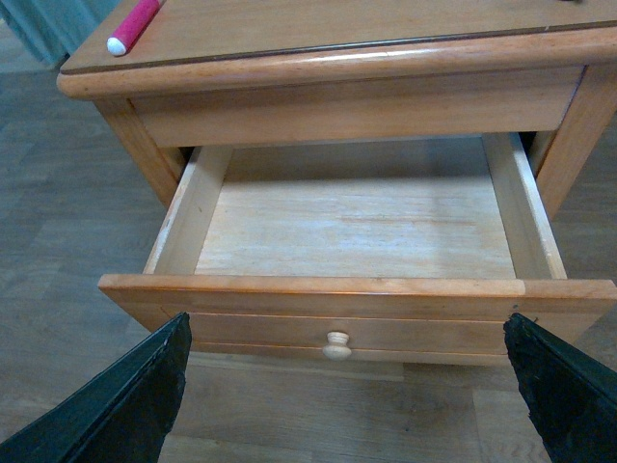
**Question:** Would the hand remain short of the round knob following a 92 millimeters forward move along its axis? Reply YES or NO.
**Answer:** YES.

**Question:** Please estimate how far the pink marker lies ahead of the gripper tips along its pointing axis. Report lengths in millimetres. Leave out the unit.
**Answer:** 296

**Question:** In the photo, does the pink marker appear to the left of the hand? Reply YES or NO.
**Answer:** YES.

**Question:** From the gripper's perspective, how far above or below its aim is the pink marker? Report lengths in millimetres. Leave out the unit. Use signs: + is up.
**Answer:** 55

